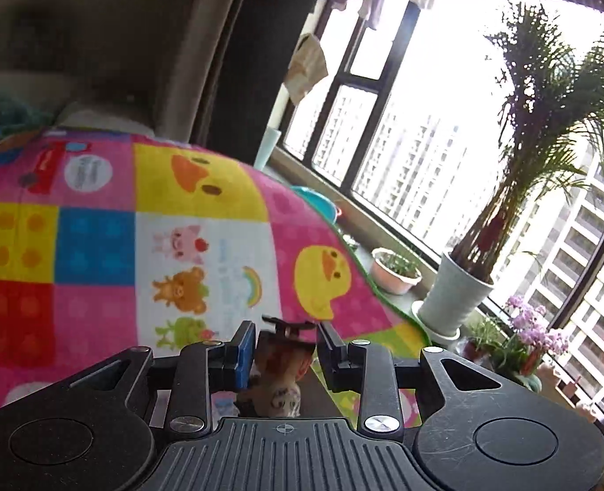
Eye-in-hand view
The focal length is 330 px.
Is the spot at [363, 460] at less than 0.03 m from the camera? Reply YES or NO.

NO.

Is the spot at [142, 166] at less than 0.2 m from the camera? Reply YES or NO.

NO.

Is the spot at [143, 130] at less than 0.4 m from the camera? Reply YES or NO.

NO.

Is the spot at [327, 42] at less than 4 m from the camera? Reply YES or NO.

YES.

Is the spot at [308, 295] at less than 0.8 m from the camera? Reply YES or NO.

YES.

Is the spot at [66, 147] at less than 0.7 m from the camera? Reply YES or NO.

YES.

